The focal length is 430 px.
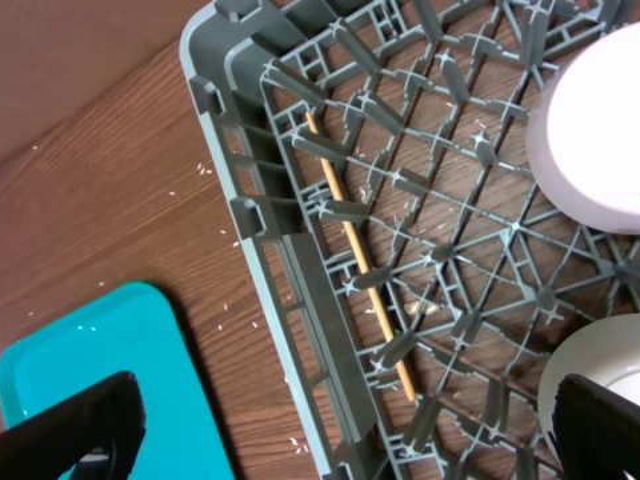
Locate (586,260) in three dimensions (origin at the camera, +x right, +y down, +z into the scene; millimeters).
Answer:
(183, 14, 285)

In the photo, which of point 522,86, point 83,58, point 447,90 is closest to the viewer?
point 522,86

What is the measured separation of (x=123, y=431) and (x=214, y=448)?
1.273ft

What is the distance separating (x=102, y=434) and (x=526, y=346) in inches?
11.58

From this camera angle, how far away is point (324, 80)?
14.15 inches

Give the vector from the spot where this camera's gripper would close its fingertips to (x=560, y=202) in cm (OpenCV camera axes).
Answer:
(13.7, -5.7, 15.2)

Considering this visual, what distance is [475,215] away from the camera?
32.1 centimetres

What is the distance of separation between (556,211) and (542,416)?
137 mm

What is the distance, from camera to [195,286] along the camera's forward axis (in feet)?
1.455

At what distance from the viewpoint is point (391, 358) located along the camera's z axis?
0.332m

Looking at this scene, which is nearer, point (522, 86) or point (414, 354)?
point (522, 86)

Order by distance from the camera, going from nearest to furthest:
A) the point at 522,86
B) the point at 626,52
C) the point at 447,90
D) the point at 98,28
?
the point at 626,52 → the point at 522,86 → the point at 447,90 → the point at 98,28

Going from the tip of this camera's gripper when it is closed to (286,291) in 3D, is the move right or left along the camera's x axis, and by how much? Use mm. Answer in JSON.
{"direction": "left", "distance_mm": 35}

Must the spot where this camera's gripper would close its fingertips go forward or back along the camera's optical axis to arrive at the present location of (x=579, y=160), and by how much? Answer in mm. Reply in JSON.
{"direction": "forward", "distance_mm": 121}

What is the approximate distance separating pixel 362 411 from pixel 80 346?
355 millimetres

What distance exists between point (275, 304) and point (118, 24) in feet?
1.019

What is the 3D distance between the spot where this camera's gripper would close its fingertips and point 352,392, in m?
0.248

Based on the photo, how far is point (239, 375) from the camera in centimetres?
42.2

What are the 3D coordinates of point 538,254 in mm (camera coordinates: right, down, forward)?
(156, 10, 299)

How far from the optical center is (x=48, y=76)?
44.3cm

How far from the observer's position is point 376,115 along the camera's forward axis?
1.085 feet

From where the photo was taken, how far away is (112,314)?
0.488 meters

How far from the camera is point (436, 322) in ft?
1.091

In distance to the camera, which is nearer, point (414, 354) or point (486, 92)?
point (486, 92)

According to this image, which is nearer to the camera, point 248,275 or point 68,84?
point 248,275

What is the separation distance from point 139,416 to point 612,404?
3.77 inches

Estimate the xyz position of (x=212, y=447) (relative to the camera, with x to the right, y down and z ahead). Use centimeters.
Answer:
(-10.5, 20.6, 43.5)
